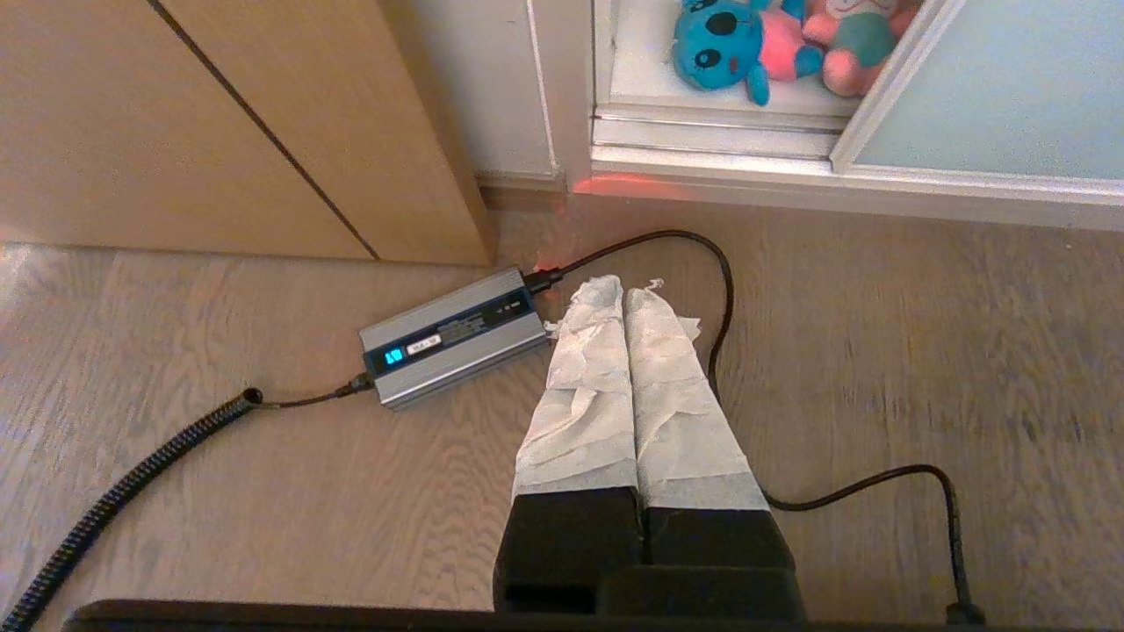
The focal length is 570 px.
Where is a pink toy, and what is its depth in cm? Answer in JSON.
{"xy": [857, 40], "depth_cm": 70.9}
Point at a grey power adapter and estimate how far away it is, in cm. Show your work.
Pixel: (453, 337)
Edges: (369, 373), (533, 305)
Apparent size = √((533 − 369)² + (373 − 305)²) = 178 px
Real size ≈ 22.0 cm
Distance = focal length × real size / apparent size = 570 × 22.0 / 178 = 70.4 cm
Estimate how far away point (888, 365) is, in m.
0.731
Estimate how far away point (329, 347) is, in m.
0.779
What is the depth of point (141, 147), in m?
0.571
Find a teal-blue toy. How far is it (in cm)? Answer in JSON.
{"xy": [716, 40], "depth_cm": 71.2}
